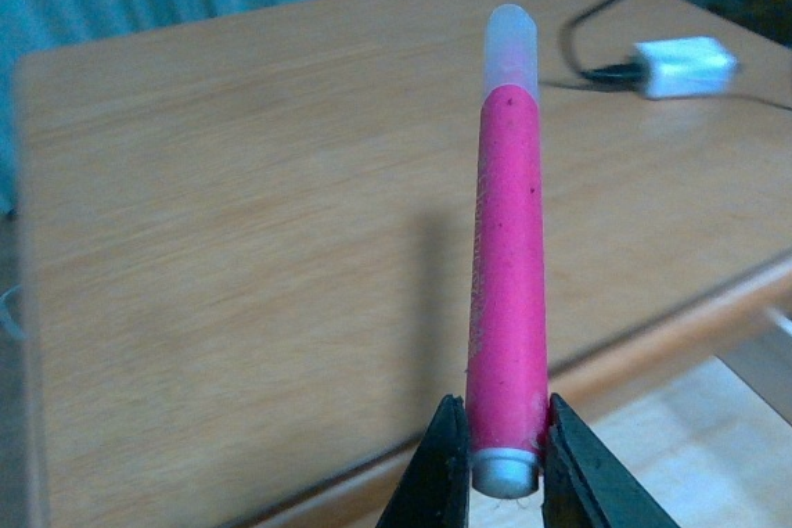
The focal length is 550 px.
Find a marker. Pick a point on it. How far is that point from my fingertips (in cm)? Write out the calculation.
Where the fingertips would meet: at (491, 428), depth ≈ 10.2 cm
Marker: at (508, 262), depth ≈ 11.4 cm
Forward = object depth − fingertip depth = 11.4 − 10.2 = 1.2 cm
Right of the fingertips ≈ 0.5 cm
Down from the fingertips ≈ -3.1 cm
Straight-line distance = √(forward² + right² + down²) = √(1.2² + 0.5² + (-3.1)²) = 3.4 cm
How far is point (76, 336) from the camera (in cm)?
21.1
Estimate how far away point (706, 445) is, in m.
0.408
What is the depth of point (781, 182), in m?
0.284
